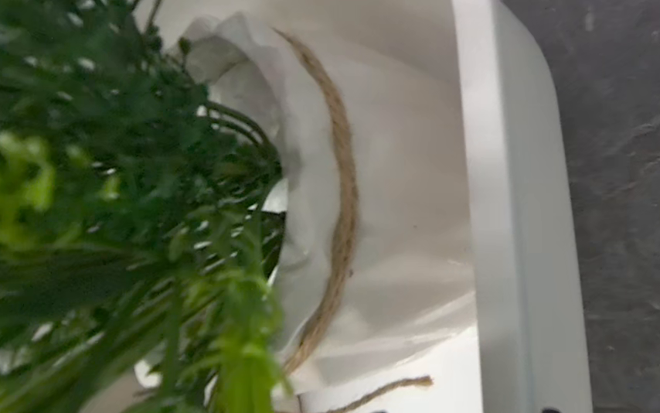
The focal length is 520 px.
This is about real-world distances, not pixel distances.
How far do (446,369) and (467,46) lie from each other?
0.111 metres

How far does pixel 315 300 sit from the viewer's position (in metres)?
0.131

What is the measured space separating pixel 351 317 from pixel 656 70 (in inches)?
4.11

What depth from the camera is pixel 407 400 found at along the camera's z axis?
18.4 centimetres

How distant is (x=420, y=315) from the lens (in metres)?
0.147

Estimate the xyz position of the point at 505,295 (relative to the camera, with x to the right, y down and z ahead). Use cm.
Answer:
(3.1, 1.5, 8.7)

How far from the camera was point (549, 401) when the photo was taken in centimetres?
10.9

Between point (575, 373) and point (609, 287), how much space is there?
25 mm

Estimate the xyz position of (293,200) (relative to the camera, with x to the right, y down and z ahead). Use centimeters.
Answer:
(-0.7, -0.2, 12.7)

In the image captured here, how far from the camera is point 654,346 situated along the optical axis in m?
0.126

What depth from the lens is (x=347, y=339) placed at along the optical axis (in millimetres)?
141

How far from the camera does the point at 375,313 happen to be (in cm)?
14.1

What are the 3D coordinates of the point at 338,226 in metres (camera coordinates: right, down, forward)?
(0.003, 0.004, 0.131)

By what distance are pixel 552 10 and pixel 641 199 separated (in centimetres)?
6.2

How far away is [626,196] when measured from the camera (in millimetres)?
132

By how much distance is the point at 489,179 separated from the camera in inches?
3.60
